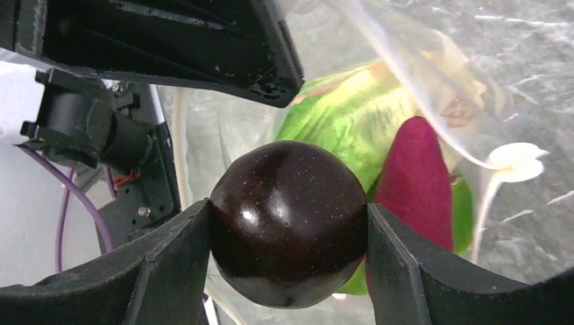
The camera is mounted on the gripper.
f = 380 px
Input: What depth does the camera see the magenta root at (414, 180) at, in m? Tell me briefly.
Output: Roughly 0.18 meters from the viewpoint.
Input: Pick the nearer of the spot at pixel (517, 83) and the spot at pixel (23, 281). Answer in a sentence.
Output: The spot at pixel (517, 83) is closer.
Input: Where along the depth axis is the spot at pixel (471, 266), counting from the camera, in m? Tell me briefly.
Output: Somewhere near 0.08 meters.
